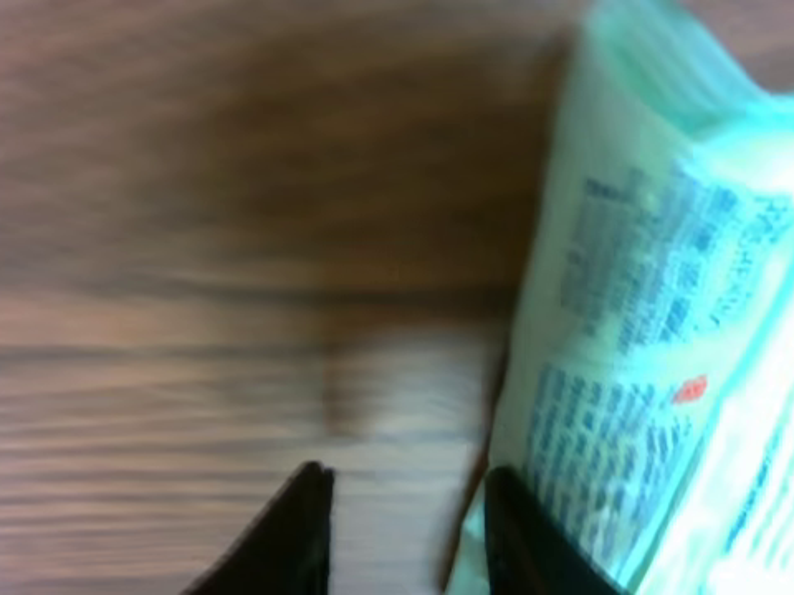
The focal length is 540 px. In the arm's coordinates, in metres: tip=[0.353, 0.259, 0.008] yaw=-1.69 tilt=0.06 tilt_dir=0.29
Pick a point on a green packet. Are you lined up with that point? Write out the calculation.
Green packet: pixel (738, 197)
Spot straight below the gripper: (425, 441)
Error right in the image ~ 0.047 m
Error up in the image ~ 0.052 m
Image right, in the arm's axes = (cos(yaw), sin(yaw)) = (cos(-1.69), sin(-1.69)) = (-0.119, -0.993)
Image up, in the arm's axes = (-sin(yaw), cos(yaw)) = (0.993, -0.119)
Move = error right * image right + error up * image up = 0.047 * (-0.119, -0.993) + 0.052 * (0.993, -0.119) = (0.046, -0.053) m
New position = tip + move = (0.353, 0.259) + (0.046, -0.053) = (0.399, 0.206) m
Distance to move = sqrt(0.046**2 + (-0.053)**2) = 0.070 m
Lined up (within 0.02 m)? 0.070 >= 0.02, so no
